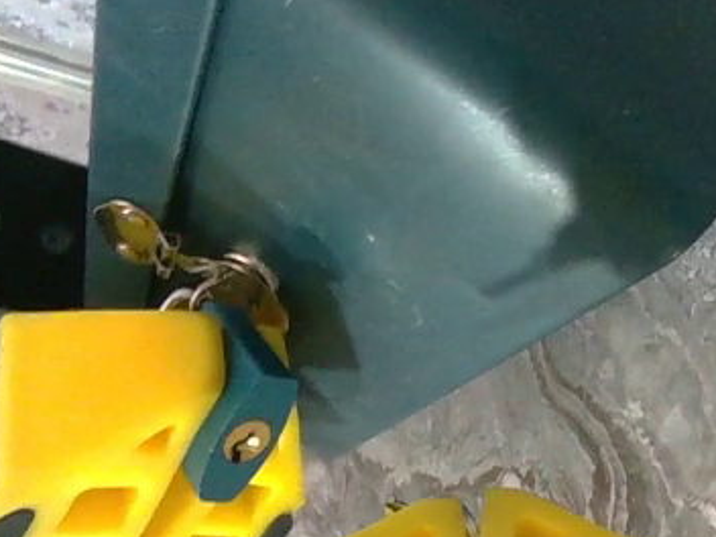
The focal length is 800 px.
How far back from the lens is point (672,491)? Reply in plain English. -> The depth of point (672,491) is 0.163 m.
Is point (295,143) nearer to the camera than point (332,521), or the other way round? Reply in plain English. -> Looking at point (332,521) and point (295,143), the camera sits closer to point (295,143).
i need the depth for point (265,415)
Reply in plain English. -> The distance from the camera to point (265,415) is 0.133 m.
